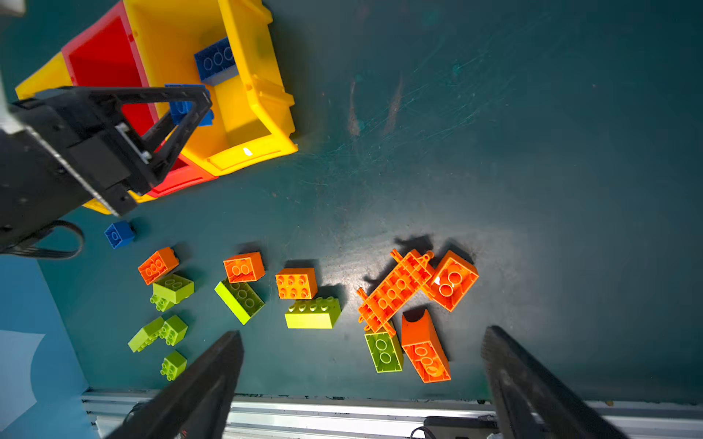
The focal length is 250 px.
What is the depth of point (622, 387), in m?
0.24
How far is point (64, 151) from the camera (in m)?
0.13
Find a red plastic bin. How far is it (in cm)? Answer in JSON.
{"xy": [101, 55], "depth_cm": 30.0}
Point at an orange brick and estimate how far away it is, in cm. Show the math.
Location: (296, 281)
Edge pixels: (277, 284), (316, 283)
Apparent span = sqrt((316 - 277)^2 + (284 - 283)^2) = 39 px
Actual span: about 5.2 cm
Distance = focal length * actual span / apparent span = 250 * 5.2 / 39 = 33.3 cm
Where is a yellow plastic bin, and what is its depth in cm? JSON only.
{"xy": [177, 28], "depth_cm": 28.5}
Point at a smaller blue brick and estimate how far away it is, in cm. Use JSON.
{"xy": [121, 233], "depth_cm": 40.9}
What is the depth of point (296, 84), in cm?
29.0
